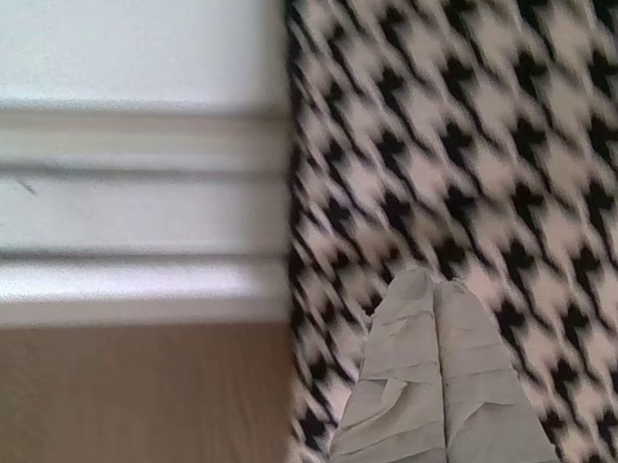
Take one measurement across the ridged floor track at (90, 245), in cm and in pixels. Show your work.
Real size ~ 10.2 cm
Opposite edges: (88, 110), (92, 322)
Size in pixels = sqrt((92 - 88)**2 + (322 - 110)**2) = 212 px
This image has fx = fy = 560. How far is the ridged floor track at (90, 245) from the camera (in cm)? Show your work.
Depth = focal length * real size / size in pixels = 560 * 10.2 / 212 = 26.9 cm
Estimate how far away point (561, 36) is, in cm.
17.9
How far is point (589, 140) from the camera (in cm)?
18.3
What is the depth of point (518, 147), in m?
0.18
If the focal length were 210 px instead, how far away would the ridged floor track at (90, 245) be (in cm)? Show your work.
Depth = focal length * real size / size in pixels = 210 * 10.2 / 212 = 10.1 cm
